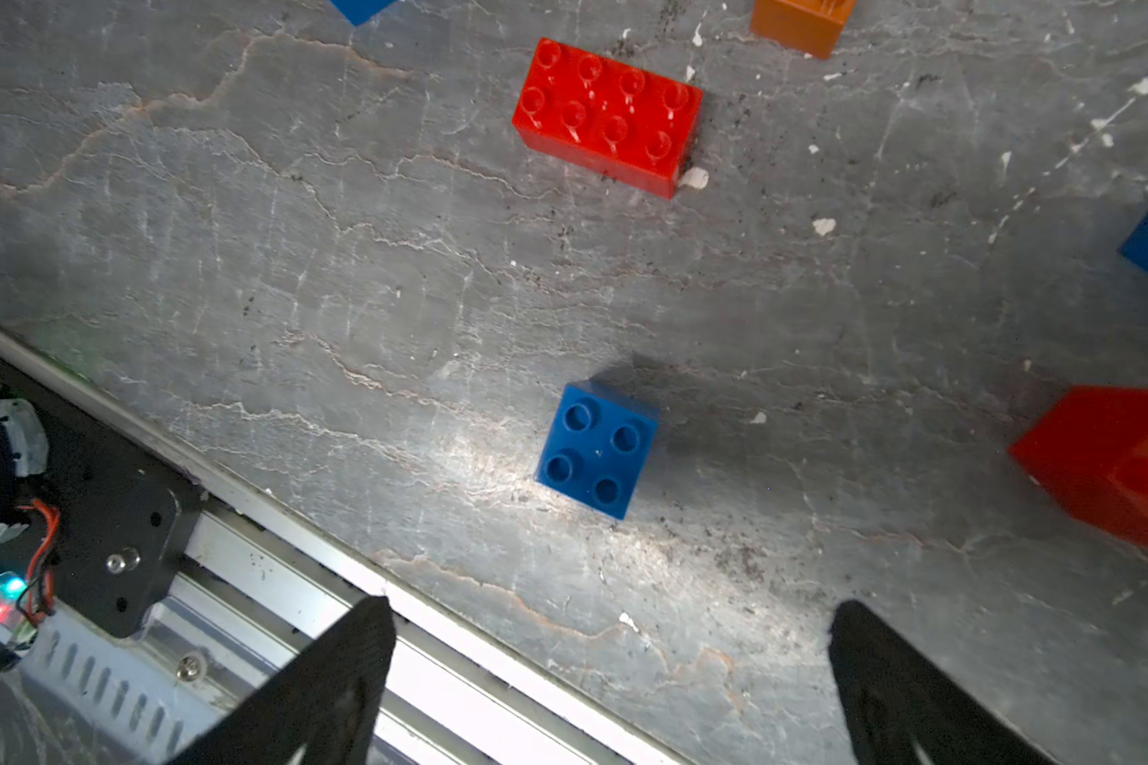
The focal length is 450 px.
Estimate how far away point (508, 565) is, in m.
0.187
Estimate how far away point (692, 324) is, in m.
0.177
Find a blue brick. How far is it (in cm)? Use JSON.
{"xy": [603, 429], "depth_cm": 14.2}
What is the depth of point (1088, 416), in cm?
14.4
